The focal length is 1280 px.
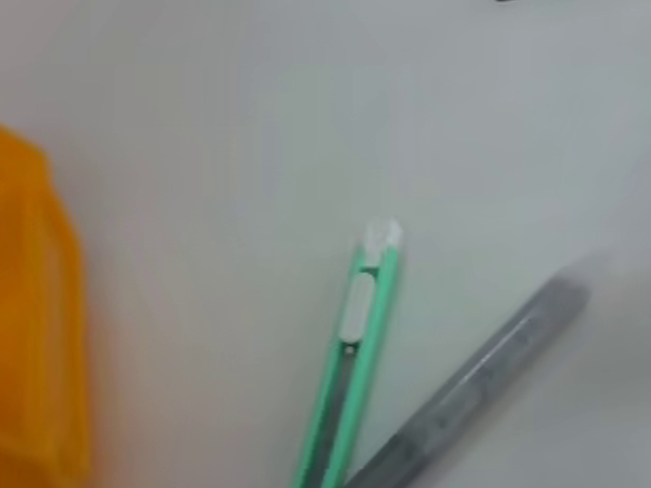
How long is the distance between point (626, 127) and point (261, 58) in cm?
16.2

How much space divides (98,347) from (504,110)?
0.181 m

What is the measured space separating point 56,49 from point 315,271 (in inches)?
7.94

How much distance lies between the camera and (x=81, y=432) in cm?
40.5

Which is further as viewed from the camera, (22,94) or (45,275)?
(22,94)

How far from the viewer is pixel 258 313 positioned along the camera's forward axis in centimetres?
46.9

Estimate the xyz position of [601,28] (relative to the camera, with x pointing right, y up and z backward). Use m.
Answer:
(0.108, 0.085, -0.525)

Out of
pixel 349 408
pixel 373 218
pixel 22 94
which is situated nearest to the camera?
pixel 349 408

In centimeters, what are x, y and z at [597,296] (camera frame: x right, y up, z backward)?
(9.1, -1.8, -44.1)

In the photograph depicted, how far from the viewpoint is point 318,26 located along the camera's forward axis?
1.858ft

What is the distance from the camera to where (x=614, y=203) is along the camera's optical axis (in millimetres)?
465

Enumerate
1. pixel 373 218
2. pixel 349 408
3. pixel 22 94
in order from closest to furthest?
1. pixel 349 408
2. pixel 373 218
3. pixel 22 94

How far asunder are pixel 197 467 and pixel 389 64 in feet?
0.650

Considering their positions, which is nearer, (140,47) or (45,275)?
(45,275)

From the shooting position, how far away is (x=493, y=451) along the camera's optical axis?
1.348ft

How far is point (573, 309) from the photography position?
17.10 inches

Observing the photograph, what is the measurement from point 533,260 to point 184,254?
13.3 cm

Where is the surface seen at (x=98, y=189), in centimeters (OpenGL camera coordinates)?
(-9.5, 2.3, -53.3)

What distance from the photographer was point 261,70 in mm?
557

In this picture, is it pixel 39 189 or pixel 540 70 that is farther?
pixel 540 70

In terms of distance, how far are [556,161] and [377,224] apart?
7.1 cm

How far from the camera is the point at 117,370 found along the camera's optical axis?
46.8 centimetres

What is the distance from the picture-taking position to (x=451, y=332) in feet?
1.457
